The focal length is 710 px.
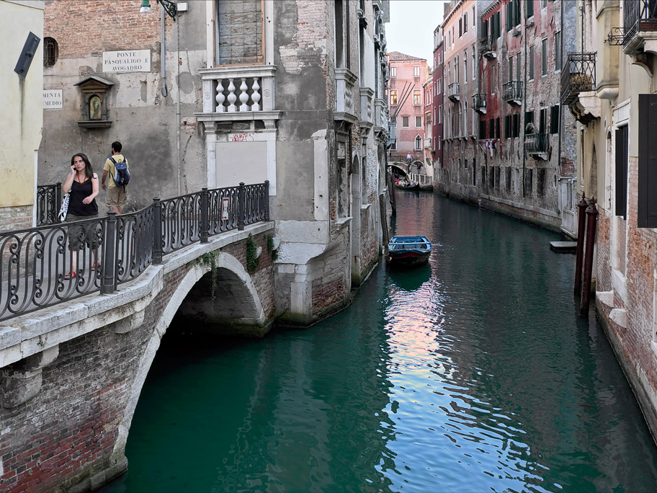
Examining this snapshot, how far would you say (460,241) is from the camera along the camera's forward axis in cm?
2554

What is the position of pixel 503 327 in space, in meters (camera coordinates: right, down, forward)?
(3.30, 1.53, 13.47)

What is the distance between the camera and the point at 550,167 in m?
28.8

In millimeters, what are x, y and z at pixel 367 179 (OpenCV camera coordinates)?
(1013, -1720, 18341)

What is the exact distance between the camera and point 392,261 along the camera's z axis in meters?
19.7

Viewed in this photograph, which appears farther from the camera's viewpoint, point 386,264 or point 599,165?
point 386,264

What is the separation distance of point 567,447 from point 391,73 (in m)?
65.8

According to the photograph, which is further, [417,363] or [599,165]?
[599,165]

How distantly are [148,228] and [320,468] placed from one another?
3.27 metres

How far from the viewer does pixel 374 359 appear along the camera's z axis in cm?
1163

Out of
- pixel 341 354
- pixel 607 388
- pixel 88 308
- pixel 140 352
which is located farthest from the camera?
pixel 341 354

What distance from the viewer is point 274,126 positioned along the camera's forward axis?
12.3 meters

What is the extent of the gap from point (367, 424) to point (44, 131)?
8238mm

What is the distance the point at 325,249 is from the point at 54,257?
5.15 meters

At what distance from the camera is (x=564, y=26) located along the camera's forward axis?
25.7 m

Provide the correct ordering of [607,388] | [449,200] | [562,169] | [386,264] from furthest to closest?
[449,200]
[562,169]
[386,264]
[607,388]

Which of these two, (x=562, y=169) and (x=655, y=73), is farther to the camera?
(x=562, y=169)

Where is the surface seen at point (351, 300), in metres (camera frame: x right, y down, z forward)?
(0.51, 1.17, 15.49)

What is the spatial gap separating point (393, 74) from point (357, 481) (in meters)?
66.7

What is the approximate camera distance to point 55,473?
610 centimetres

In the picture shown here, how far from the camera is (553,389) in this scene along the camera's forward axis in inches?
399

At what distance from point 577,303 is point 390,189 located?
19.3m

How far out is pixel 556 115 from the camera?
92.3ft
